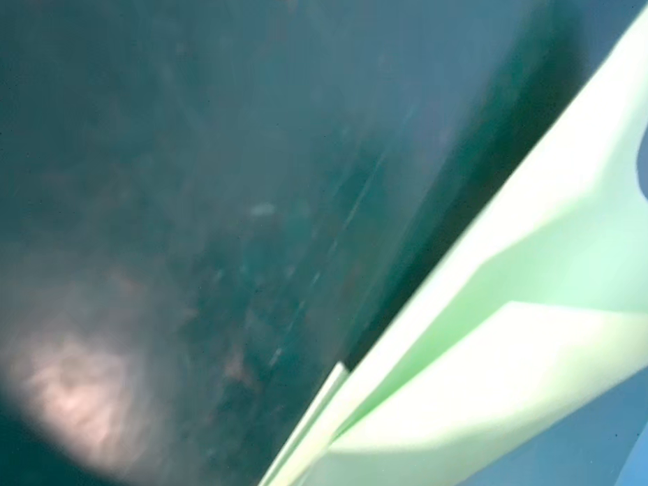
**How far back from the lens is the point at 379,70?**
76 millimetres.

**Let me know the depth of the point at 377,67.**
76 millimetres.

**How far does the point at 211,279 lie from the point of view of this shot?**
63 millimetres.

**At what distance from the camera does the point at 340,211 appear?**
79 millimetres.

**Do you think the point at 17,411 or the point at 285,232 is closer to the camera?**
The point at 17,411.

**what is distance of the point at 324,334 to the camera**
84 millimetres.

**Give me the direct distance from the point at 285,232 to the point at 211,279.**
14 millimetres.

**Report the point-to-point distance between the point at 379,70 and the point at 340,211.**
20 millimetres.

